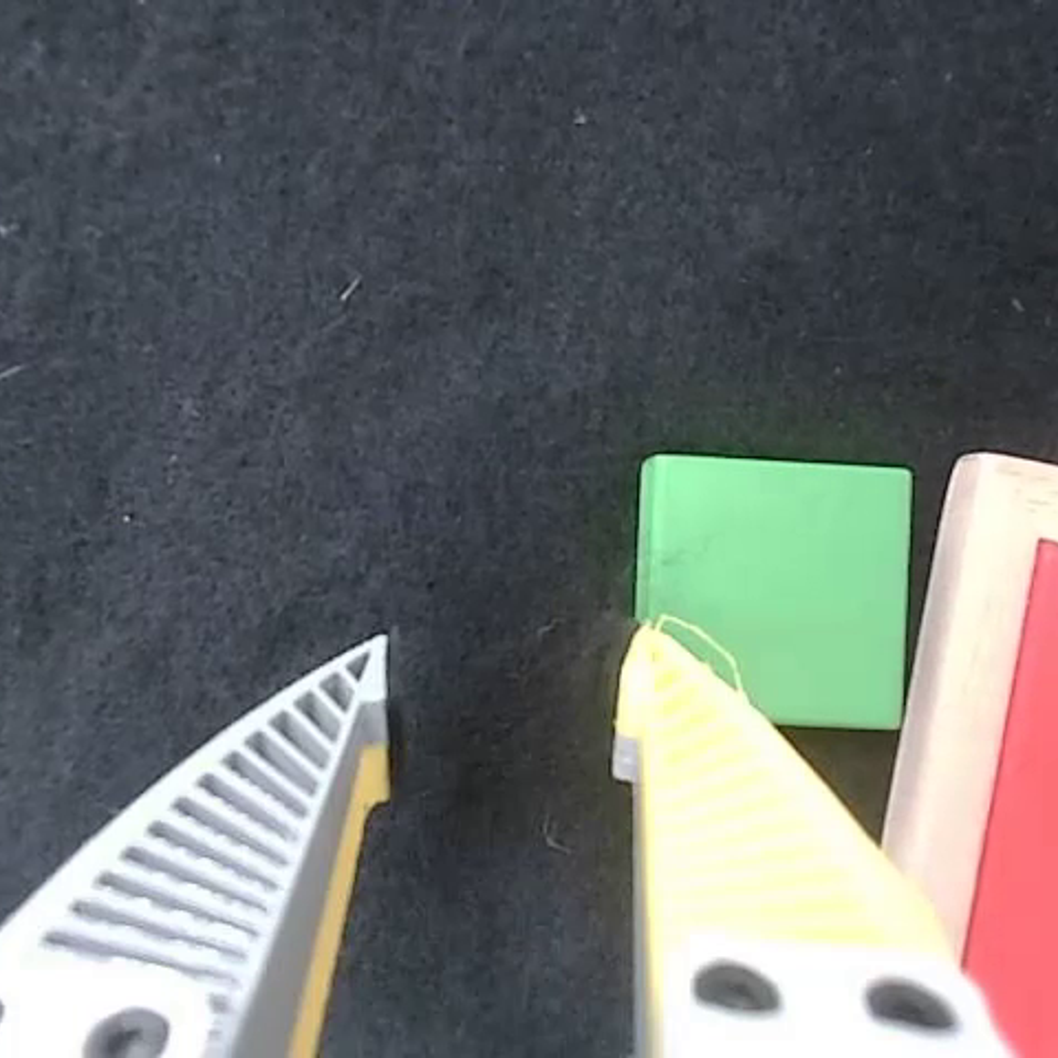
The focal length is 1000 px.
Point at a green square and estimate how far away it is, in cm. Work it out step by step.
Pixel: (776, 585)
Opposite edges: (636, 586), (909, 597)
Apparent size = √((909 − 636)² + (597 − 586)²) = 273 px
True size ≈ 3.5 cm
Depth = focal length × true size ÷ apparent size = 1000 × 3.5 ÷ 273 = 12.8 cm
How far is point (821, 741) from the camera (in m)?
0.139
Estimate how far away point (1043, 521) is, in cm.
13.5
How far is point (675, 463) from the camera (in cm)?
13.3
